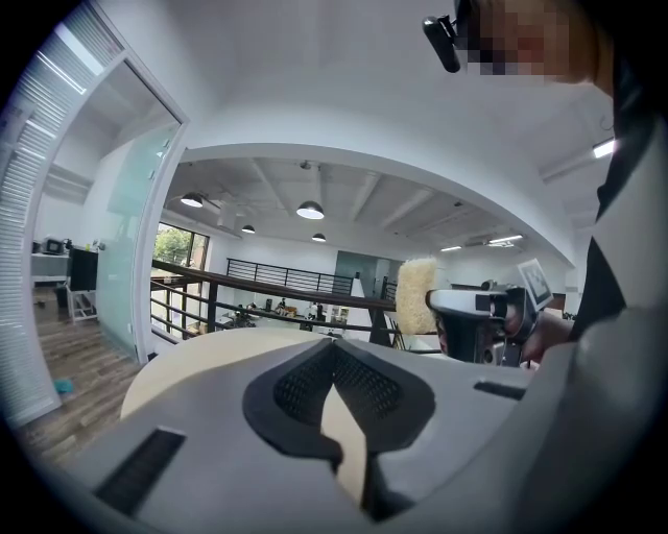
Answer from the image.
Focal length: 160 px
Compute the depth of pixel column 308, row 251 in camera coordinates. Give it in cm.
675 cm from the camera.
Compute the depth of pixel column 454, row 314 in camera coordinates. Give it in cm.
15 cm from the camera.
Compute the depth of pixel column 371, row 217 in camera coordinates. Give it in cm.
611 cm from the camera.
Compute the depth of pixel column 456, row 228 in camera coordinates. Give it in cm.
492 cm from the camera.
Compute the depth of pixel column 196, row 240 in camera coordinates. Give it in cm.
487 cm from the camera.
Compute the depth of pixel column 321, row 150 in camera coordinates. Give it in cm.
113 cm from the camera.
